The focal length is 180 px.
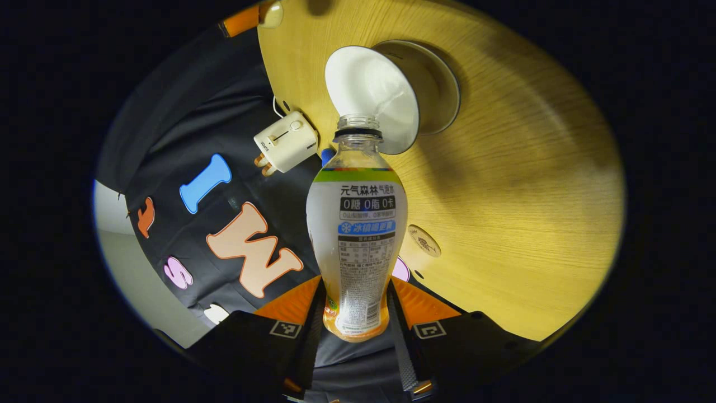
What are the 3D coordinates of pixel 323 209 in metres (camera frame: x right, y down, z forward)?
(-0.016, 0.002, 0.085)

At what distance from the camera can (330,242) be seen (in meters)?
0.086

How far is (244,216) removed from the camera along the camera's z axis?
25.26 inches

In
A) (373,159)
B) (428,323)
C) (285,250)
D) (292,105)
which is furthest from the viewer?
(285,250)

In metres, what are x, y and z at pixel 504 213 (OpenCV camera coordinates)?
(0.140, 0.009, 0.127)

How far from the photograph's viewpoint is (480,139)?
4.18 inches

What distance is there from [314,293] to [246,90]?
1.086 meters

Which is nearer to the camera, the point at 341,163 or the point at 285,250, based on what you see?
the point at 341,163

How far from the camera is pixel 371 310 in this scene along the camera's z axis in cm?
10.6

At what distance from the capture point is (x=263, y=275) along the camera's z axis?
62.4 cm

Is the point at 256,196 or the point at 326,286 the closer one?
the point at 326,286

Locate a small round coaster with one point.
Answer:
[423, 240]

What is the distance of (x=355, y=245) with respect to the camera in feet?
0.276

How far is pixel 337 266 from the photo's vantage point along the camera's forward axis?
0.297 feet

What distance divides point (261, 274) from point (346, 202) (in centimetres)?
74.7

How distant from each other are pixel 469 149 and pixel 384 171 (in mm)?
94

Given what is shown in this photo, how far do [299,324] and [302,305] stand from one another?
0.023 meters

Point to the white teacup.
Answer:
[372, 98]

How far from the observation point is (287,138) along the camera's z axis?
0.409 m

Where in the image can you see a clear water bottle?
(357, 235)
